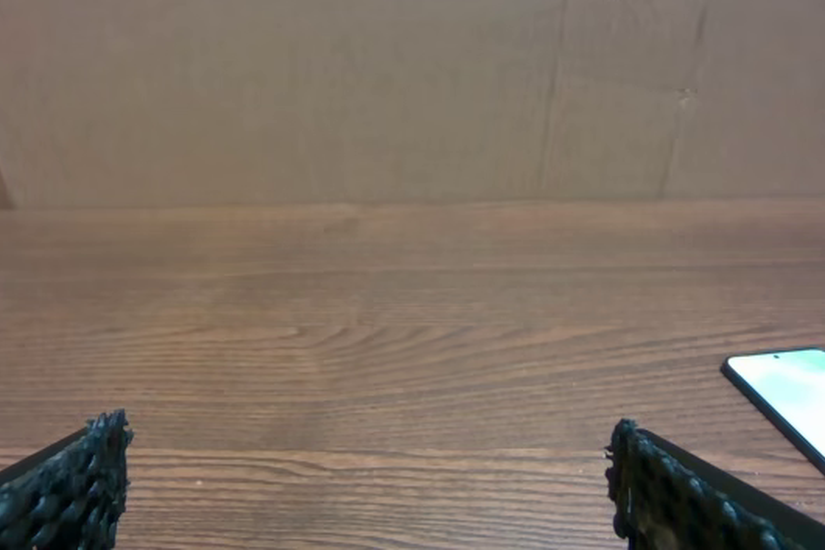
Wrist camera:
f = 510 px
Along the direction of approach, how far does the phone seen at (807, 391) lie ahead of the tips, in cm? Approx. 18.0 centimetres.
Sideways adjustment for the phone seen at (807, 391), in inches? From here, 10.8 inches to the right.
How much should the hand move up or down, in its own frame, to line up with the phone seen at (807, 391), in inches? The gripper should go 5.3 inches down.
